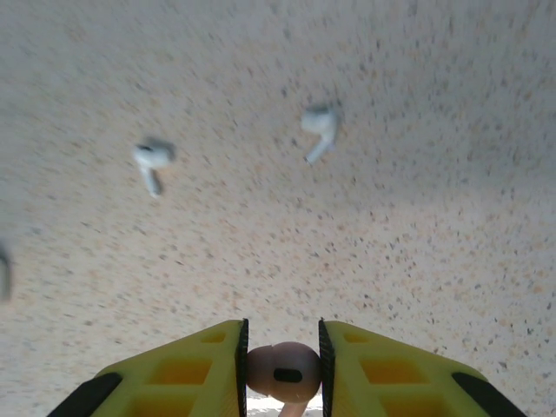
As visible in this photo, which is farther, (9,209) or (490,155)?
(9,209)

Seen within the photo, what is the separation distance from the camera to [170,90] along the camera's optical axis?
220 mm

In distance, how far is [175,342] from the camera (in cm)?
7.6

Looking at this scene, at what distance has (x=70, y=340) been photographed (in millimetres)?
229

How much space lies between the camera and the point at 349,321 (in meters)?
0.197

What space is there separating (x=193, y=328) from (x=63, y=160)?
0.146 metres

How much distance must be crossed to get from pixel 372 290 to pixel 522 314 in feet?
0.262

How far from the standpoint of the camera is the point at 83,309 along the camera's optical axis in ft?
0.747

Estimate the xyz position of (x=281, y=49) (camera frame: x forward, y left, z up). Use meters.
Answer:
(0.208, -0.001, 0.100)

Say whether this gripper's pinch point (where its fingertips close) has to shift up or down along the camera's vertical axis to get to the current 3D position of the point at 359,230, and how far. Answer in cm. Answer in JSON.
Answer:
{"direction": "up", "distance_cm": 2.4}

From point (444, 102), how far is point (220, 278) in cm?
16.7

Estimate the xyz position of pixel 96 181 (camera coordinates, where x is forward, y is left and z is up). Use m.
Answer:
(0.228, 0.123, 0.021)

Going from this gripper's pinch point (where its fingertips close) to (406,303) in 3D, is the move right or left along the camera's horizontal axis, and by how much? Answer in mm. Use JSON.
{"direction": "right", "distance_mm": 71}

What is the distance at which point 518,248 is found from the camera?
18.3 centimetres

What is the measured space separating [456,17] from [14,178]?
1.003 ft

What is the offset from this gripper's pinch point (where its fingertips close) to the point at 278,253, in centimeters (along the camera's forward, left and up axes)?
(11.3, 0.2, 1.0)

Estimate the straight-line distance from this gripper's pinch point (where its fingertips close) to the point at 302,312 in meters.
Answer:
0.113

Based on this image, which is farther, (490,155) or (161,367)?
(490,155)

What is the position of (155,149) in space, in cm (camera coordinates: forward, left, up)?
(21.1, 7.7, 3.9)

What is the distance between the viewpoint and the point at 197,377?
70 mm

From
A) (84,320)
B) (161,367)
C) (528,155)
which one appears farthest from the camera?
(84,320)

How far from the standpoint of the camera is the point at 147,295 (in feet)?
0.721

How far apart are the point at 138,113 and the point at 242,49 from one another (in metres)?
0.080

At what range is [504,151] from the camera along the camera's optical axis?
18.5cm

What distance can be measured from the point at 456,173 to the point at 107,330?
0.783ft

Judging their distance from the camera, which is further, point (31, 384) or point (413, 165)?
point (31, 384)

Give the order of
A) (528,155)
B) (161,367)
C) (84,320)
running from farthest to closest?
(84,320) > (528,155) > (161,367)
